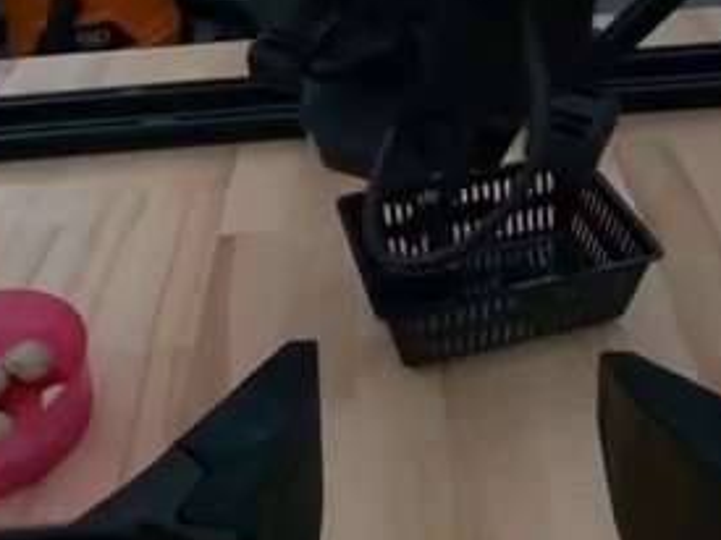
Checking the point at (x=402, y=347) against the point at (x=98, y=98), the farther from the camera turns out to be the point at (x=98, y=98).
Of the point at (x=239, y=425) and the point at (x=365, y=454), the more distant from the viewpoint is the point at (x=365, y=454).
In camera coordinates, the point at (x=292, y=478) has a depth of 7.7 centimeters.
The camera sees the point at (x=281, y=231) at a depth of 56.8 centimeters.
